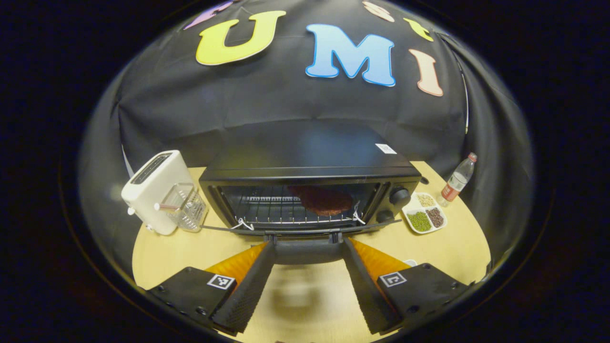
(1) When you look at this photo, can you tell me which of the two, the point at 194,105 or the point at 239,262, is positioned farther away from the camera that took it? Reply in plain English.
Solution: That would be the point at 194,105.
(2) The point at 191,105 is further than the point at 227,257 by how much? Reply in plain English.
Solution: 168 millimetres behind.
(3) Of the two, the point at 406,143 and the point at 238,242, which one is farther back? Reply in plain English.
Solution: The point at 406,143 lies farther out.
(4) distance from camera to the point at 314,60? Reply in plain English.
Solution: It's roughly 375 millimetres from the lens.
